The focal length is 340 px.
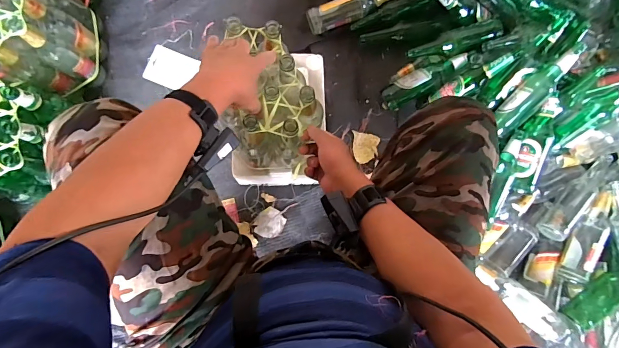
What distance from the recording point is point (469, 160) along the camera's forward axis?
0.490 meters

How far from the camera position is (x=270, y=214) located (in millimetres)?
919

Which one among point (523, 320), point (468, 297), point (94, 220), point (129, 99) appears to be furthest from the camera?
point (129, 99)

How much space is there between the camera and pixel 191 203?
18.11 inches

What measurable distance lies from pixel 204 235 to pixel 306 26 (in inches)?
30.31

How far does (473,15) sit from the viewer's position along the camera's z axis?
0.918 metres

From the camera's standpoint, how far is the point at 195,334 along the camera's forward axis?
1.383 ft

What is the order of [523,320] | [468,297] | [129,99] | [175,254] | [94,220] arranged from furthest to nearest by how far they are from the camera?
[129,99] > [523,320] > [175,254] > [468,297] > [94,220]

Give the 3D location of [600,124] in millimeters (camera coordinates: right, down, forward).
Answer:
(717, -123, 836)

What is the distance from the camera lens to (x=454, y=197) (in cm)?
48.2

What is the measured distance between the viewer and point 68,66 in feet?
2.717

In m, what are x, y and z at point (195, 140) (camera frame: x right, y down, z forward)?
(-0.141, -0.042, 0.418)

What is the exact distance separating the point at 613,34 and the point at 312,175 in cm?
90.5

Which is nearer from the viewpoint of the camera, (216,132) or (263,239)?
(216,132)

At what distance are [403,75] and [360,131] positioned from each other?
18.9 centimetres

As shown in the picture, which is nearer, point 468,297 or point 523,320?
point 468,297

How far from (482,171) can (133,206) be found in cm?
46.0

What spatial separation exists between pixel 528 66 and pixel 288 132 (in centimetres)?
65.5

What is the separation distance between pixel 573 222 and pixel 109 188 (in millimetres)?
1031

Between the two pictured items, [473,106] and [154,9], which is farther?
[154,9]

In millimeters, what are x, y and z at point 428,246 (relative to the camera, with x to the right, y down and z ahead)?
(153, 94, 437)

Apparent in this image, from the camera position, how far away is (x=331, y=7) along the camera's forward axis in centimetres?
94.7

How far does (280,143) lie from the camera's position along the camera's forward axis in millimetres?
655
